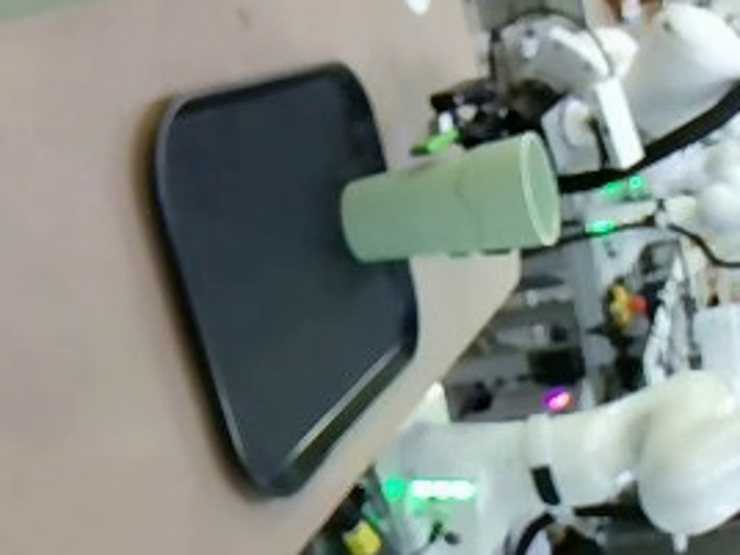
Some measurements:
> The length of the cup near (490, 200) is what?
A) 102 mm B) 292 mm C) 172 mm
C) 172 mm
> Is the breadth of the cup near (490, 200) smaller than 40 mm?
A) Yes B) No
B) No
